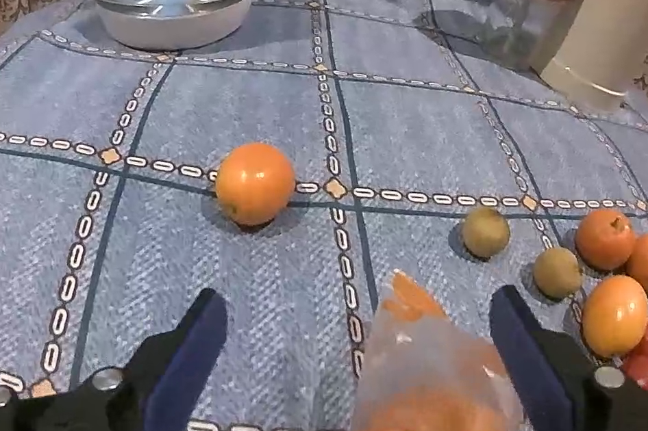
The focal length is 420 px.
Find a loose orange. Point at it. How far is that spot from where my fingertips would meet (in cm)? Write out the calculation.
Where the fingertips would meet: pixel (356, 289), depth ≈ 13.1 cm
Loose orange: pixel (255, 181), depth ≈ 18.8 cm
Ahead = object depth - fingertip depth = 18.8 - 13.1 = 5.7 cm
Right of the fingertips ≈ -4.6 cm
Down from the fingertips ≈ -3.4 cm
Straight-line distance = √(ahead² + right² + down²) = √(5.7² + (-4.6)² + (-3.4)²) = 8.1 cm
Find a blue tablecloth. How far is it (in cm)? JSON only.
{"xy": [20, 250], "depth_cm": 14.4}
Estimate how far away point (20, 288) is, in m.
0.13
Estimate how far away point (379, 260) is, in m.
0.20
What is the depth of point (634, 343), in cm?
16.9
